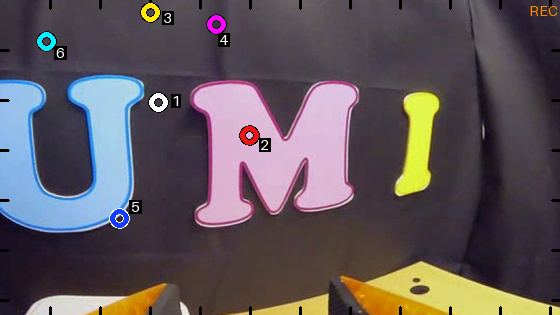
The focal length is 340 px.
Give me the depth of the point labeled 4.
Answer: 21.7 inches
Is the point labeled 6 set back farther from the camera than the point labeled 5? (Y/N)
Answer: N
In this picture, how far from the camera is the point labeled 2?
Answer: 24.0 inches
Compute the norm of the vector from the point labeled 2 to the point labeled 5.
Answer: 11.8 inches
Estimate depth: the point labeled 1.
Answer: 21.0 inches
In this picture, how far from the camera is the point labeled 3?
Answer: 19.6 inches
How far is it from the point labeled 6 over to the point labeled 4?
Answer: 12.3 inches
